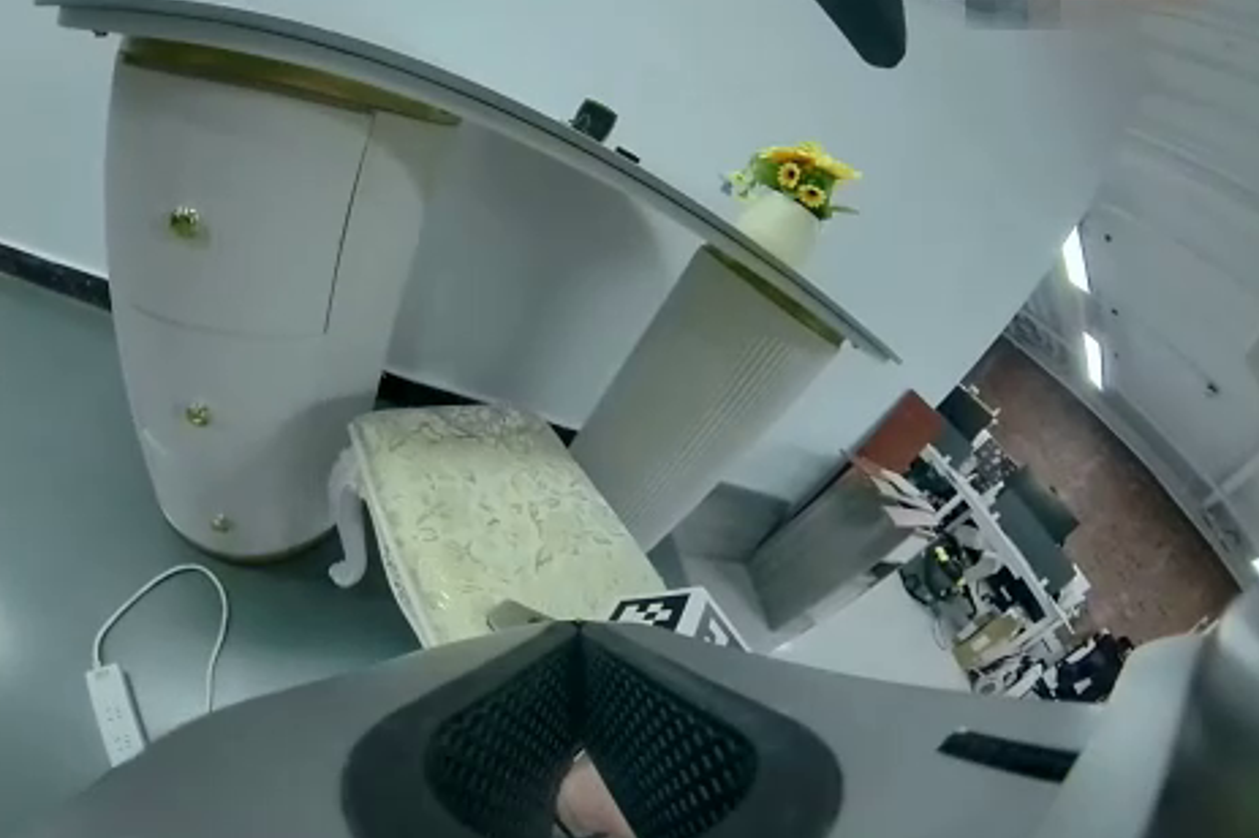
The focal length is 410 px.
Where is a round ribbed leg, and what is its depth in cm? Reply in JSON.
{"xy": [730, 355], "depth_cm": 56.6}
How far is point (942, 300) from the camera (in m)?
1.075
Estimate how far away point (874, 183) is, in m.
0.815
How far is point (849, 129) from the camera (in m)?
0.726
